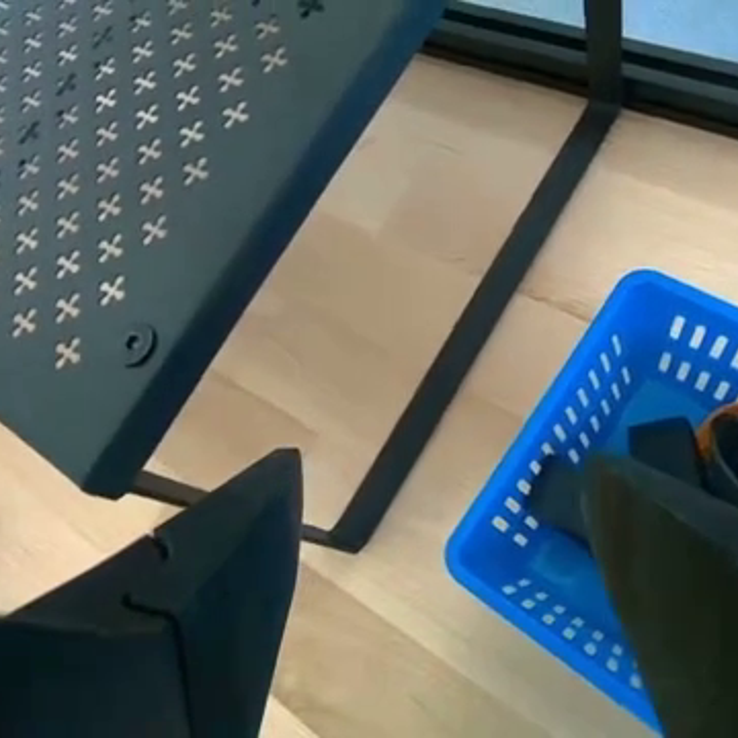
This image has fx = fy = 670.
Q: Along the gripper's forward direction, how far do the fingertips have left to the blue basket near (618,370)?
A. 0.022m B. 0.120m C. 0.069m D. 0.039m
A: B.
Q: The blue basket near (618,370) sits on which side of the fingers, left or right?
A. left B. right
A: B.
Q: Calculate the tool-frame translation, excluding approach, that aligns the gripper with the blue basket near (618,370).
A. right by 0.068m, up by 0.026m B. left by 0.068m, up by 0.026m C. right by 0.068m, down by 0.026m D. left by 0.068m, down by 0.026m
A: C.
